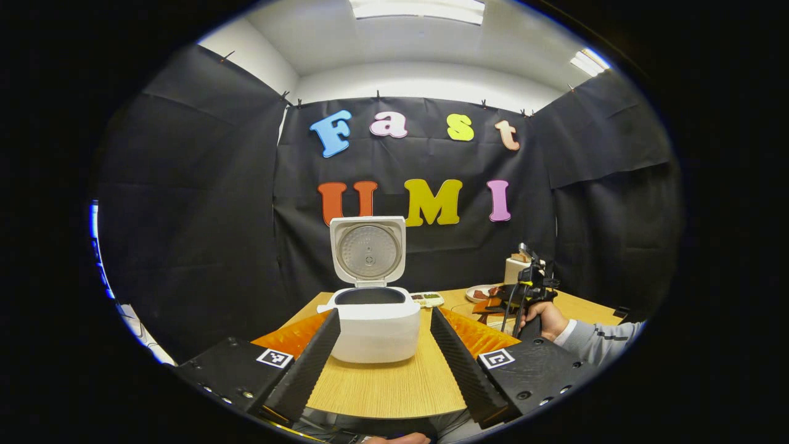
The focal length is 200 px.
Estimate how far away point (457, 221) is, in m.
1.038
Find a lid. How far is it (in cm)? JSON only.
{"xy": [368, 238], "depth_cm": 58.2}
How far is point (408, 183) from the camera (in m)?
1.022
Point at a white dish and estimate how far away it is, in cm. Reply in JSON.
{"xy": [483, 288], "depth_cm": 79.5}
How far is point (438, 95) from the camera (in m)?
1.062
